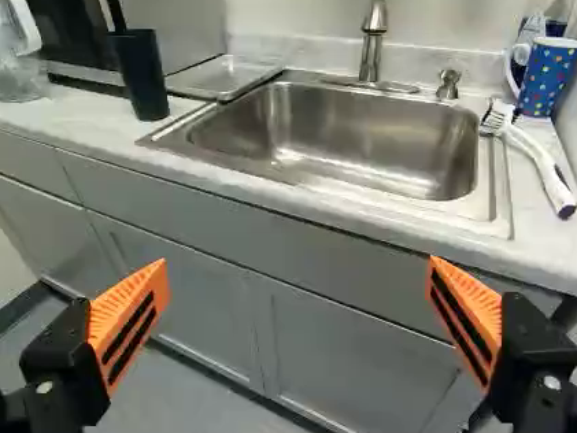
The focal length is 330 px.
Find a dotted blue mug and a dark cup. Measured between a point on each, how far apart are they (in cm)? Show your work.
Dotted blue mug: at (550, 77), depth ~ 60.9 cm
Dark cup: at (141, 77), depth ~ 61.8 cm
Difference in the image plane ~ 77.1 cm
Depth difference = 61.8 - 60.9 = 0.9 cm
Straight-line distance = sqrt(difference in the image plane**2 + depth difference**2) = sqrt(77.1**2 + 0.9**2) = 77.1 cm
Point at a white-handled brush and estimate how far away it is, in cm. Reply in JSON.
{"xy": [542, 161], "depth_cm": 49.1}
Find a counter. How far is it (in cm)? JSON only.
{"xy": [70, 129], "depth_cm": 65.6}
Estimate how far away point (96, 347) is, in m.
0.12
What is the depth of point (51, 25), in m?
0.76
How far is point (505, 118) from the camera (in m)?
0.57
